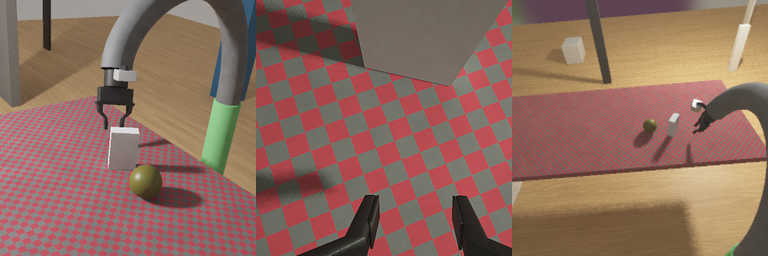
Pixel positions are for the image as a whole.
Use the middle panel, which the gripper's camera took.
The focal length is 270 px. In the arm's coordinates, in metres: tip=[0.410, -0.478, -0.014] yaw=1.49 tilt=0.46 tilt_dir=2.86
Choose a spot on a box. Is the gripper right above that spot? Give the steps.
Box: at (424, 22)
Going straight down, the gripper lands at: (408, 199)
Offset right in the picture ≈ 0.002 m
Offset up in the picture ≈ 0.080 m
Picture right, in the arm's axes = (cos(yaw), sin(yaw)) = (cos(1.49), sin(1.49)) = (0.081, 0.997)
Picture up, in the arm's axes = (-sin(yaw), cos(yaw)) = (-0.997, 0.081)
Move = offset right × picture right + offset up × picture up = 0.002 × (0.081, 0.997) + 0.080 × (-0.997, 0.081) = (-0.080, 0.008) m
Target = tip + move = (0.410, -0.478) + (-0.080, 0.008) = (0.330, -0.470) m
Distance to move = √((-0.080)² + 0.008²) = 0.080 m
Lined up (within 0.02 m)? 0.080 ≥ 0.02, so no
